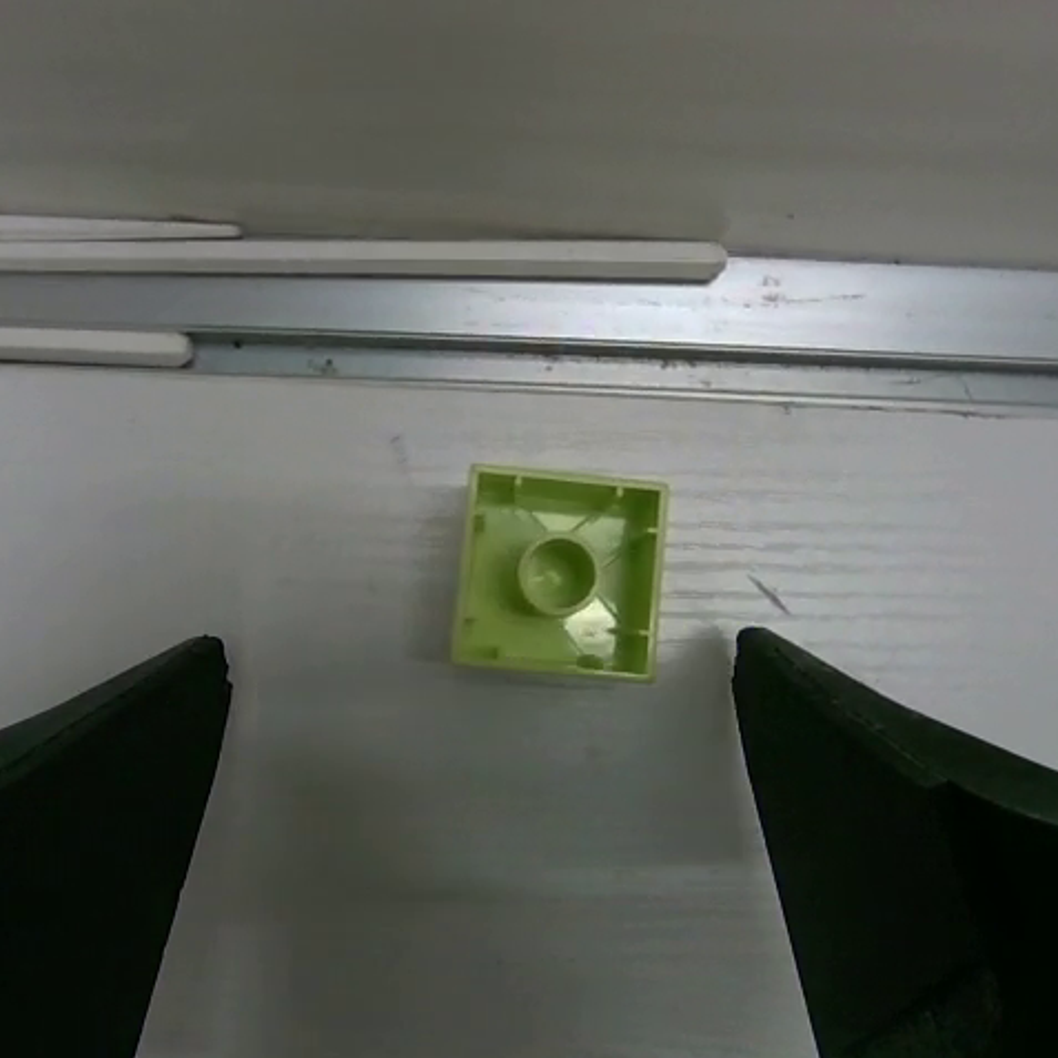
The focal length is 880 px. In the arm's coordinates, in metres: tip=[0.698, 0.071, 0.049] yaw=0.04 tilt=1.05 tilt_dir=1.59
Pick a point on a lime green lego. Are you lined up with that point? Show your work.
Lime green lego: at (562, 555)
Going straight down, the gripper lands at: (479, 651)
Gap right in the image: about 0.014 m
Gap up in the image: about 0.015 m
Image right, in the arm's axes = (cos(yaw), sin(yaw)) = (cos(0.04), sin(0.04)) = (0.999, 0.040)
Image up, in the arm's axes = (-sin(yaw), cos(yaw)) = (-0.040, 0.999)
Move = gap right * image right + gap up * image up = 0.014 * (0.999, 0.040) + 0.015 * (-0.040, 0.999) = (0.013, 0.016) m
Goal = tip + move = (0.698, 0.071) + (0.013, 0.016) = (0.711, 0.087) m
Length of the move = sqrt(0.013^2 + 0.016^2) = 0.021 m
Lined up (within 0.02 m)? 0.021 >= 0.02, so no
